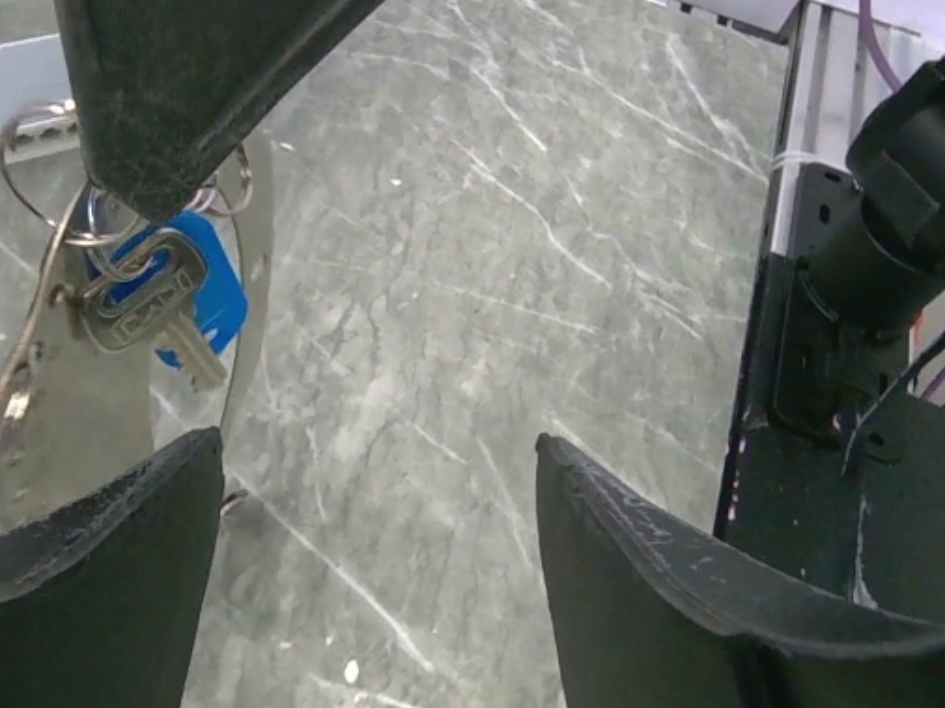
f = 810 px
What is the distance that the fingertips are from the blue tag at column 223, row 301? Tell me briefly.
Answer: The gap is 4.2 centimeters.
